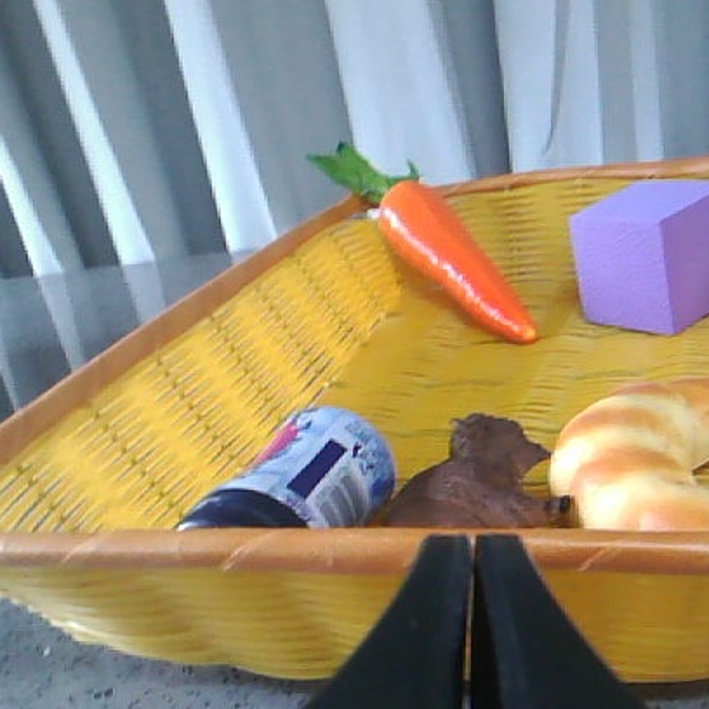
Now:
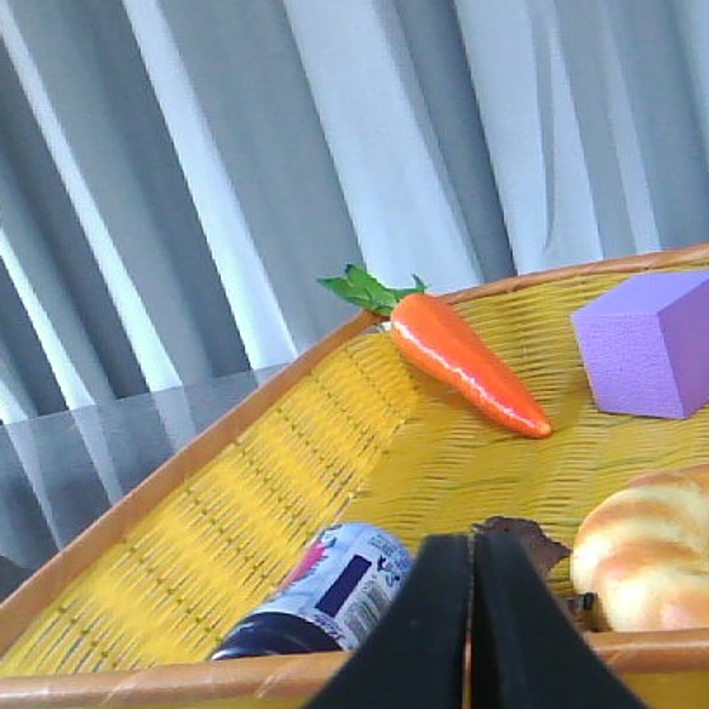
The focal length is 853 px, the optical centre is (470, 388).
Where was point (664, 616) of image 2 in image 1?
[642, 522]
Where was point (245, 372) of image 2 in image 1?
[221, 253]
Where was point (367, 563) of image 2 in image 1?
[342, 449]
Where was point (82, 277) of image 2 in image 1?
[55, 136]
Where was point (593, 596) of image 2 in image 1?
[570, 499]
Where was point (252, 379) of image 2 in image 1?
[228, 260]
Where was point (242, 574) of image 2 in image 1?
[211, 451]
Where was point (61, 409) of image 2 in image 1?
[27, 274]
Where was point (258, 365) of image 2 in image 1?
[234, 247]
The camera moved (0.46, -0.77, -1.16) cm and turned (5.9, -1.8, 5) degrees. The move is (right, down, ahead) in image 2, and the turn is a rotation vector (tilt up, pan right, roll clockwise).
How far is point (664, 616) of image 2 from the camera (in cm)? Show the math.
In image 1: (642, 522)
Lens distortion: small
Without the rotation = (642, 522) rotated by (-5.9, 1.8, -5) degrees = (689, 598)
Shift in x = 689 - 664 = 25 px
Pixels from centre = 689 - 470 = 219 px
Depth = (focal length · move right - pixels from centre · move ahead) / shift = (853 · 0.46 - 219 · (-1.16)) / 25 = (392.38 - (-254.04)) / 25 = 646.42 / 25 = 25.9 cm
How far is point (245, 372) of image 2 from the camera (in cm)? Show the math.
In image 1: (221, 253)
Lens distortion: small
Without the rotation = (221, 253) rotated by (-5.9, 1.8, -5) degrees = (245, 363)
Shift in y = 363 - 372 = -9 px, too small to triangulate
Estimated depth ≈ 81.9 cm
